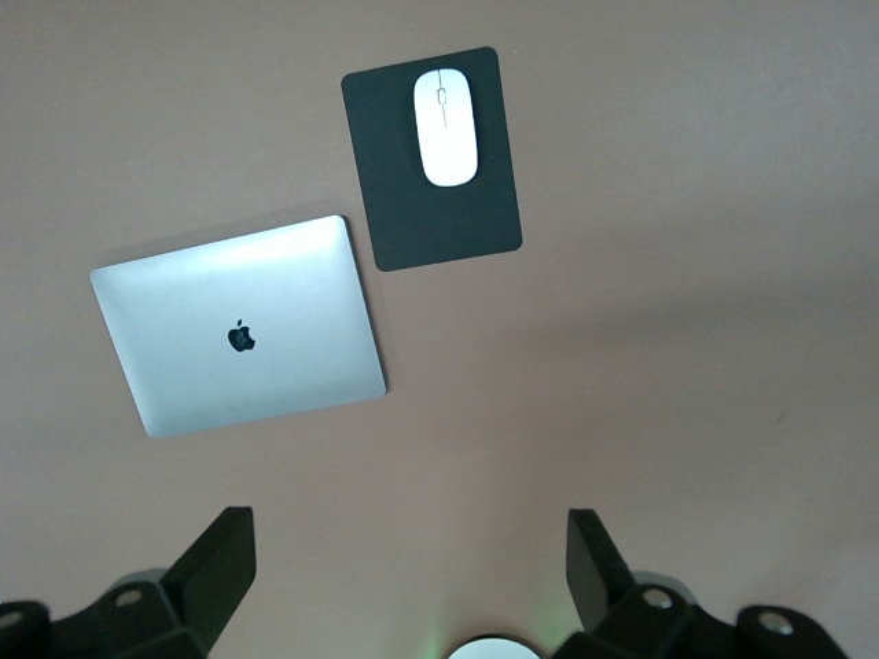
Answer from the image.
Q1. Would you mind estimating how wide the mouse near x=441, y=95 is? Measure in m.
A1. 0.057 m.

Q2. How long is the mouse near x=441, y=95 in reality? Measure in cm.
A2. 11.4 cm.

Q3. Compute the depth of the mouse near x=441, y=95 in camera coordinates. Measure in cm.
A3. 53.2 cm.

